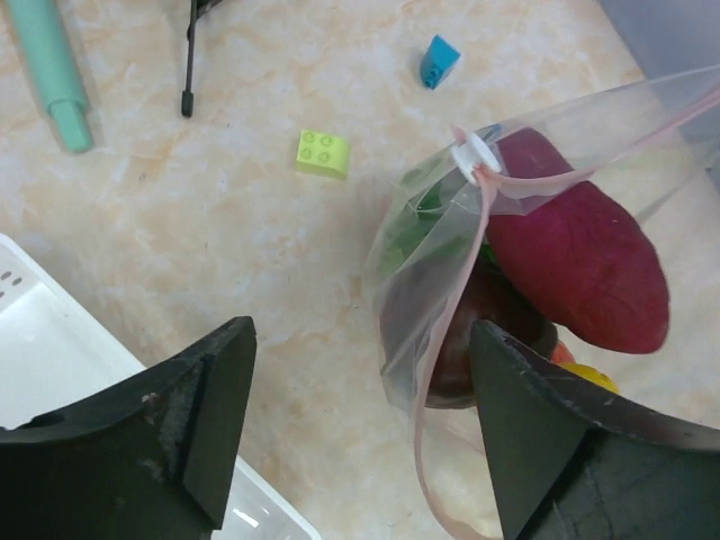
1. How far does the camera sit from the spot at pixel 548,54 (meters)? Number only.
0.542
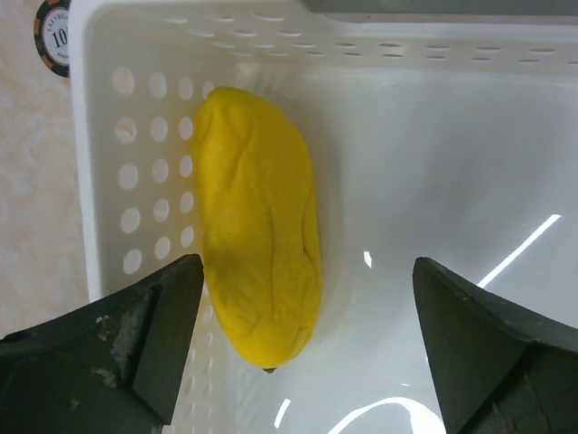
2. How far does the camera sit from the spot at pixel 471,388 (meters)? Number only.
0.093
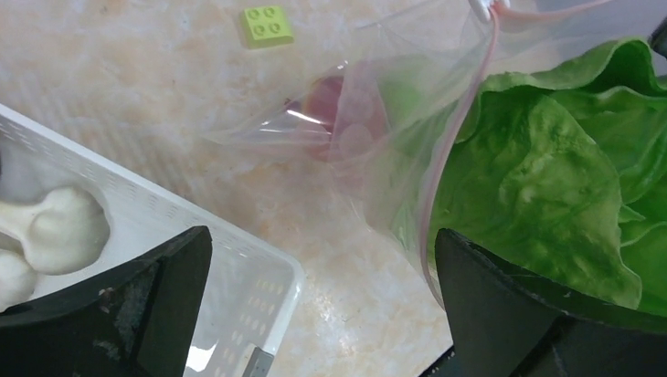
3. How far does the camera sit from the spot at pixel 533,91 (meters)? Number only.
0.133
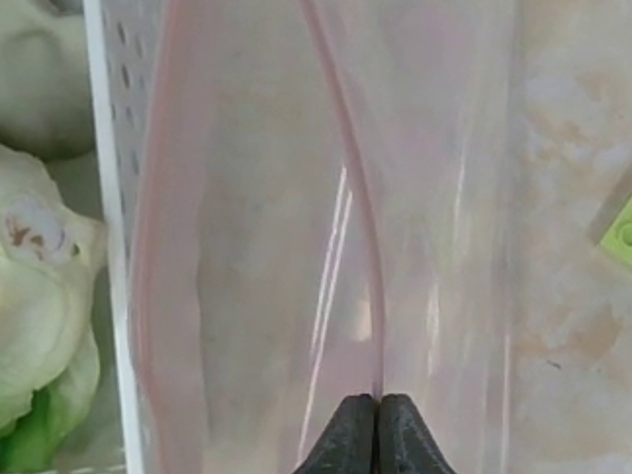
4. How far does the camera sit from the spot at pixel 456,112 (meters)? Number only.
0.320
